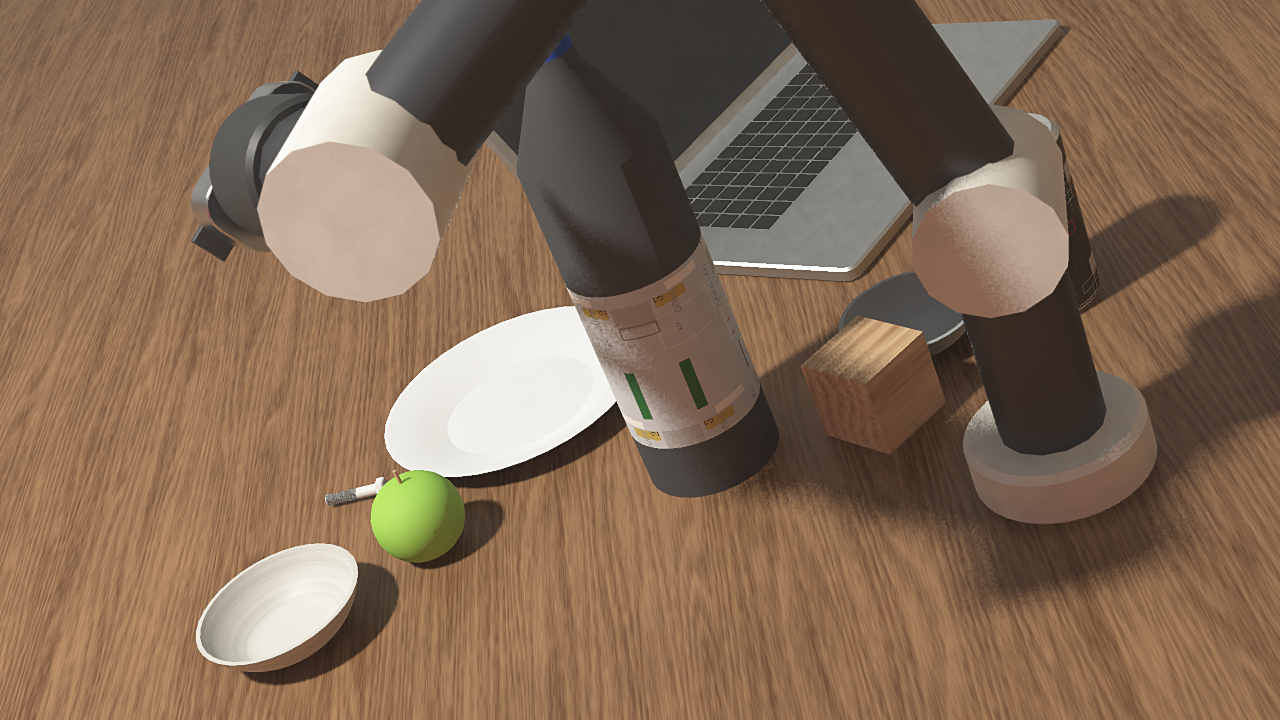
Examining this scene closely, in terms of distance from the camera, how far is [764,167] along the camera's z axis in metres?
1.522

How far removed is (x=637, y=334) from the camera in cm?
114.7

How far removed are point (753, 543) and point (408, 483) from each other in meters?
0.233

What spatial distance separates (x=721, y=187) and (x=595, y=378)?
0.767ft

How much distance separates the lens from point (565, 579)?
3.905 ft

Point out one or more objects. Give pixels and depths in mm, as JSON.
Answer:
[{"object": "plate", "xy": [500, 397], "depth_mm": 1389}, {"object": "bowl", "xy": [279, 609], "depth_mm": 1264}]

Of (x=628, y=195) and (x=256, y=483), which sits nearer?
(x=628, y=195)

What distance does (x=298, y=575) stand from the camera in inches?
49.98

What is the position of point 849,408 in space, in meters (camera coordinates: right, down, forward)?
(0.128, 0.030, 1.180)

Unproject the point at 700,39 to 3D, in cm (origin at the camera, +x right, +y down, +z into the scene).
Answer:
(5.1, -26.9, 162.6)

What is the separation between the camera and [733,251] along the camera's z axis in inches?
56.24

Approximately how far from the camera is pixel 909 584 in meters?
1.075

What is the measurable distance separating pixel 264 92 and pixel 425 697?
0.377 meters

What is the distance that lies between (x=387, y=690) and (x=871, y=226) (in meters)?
0.488

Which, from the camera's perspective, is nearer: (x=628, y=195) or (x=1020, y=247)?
(x=1020, y=247)

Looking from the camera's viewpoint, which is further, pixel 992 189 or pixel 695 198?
pixel 695 198

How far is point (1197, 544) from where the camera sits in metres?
1.021

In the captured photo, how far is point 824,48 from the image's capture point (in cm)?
95.0
